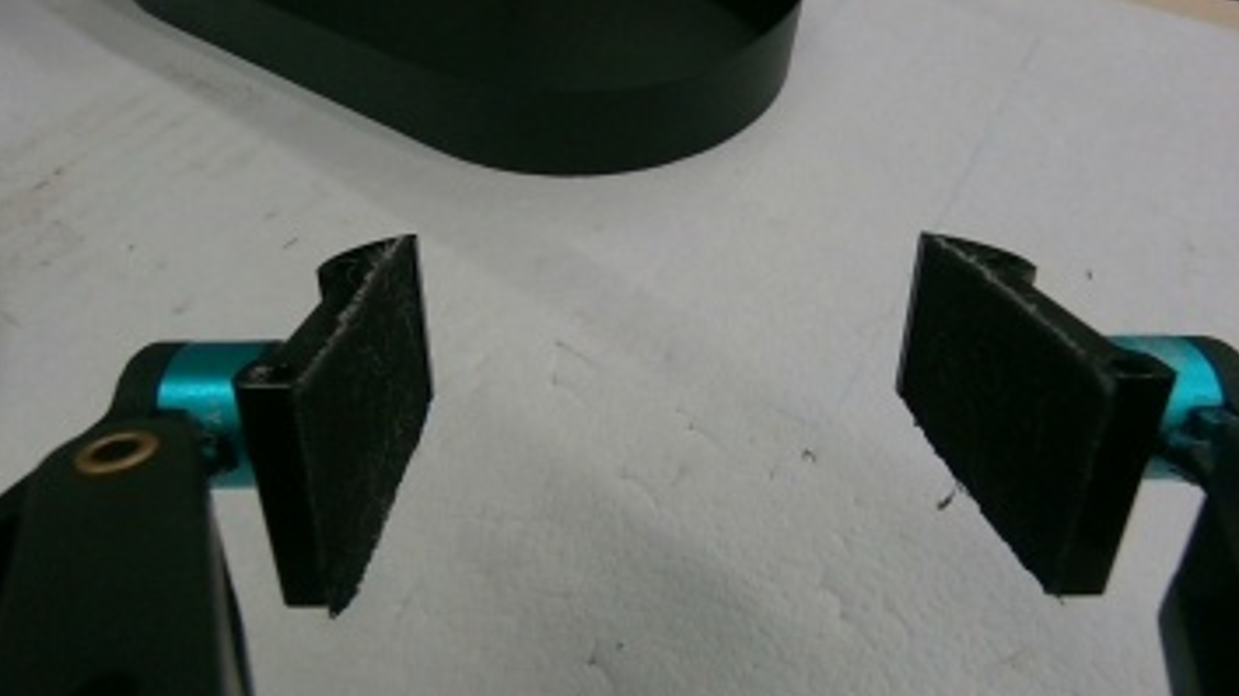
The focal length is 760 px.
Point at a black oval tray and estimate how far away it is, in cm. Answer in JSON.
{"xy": [561, 40], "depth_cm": 27.9}
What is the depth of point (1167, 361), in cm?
8.1
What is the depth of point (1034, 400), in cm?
8.2
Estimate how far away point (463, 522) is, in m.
0.156
